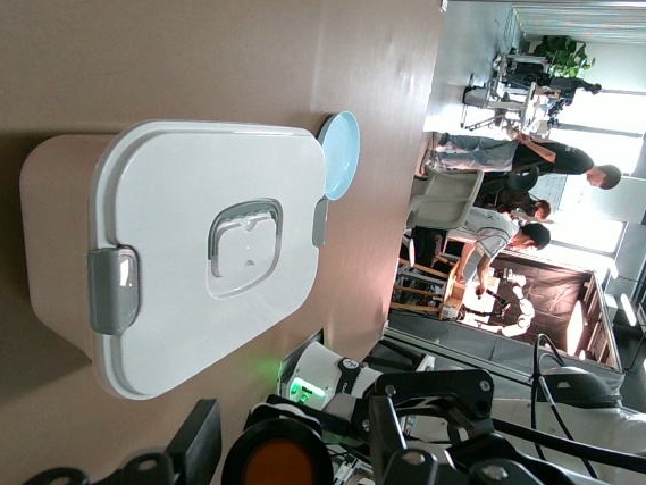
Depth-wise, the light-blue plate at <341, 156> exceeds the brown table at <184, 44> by 42.2cm.
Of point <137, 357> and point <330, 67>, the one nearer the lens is point <137, 357>.
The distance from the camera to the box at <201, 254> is 38.6cm.
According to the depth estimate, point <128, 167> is 30.1cm from the camera.
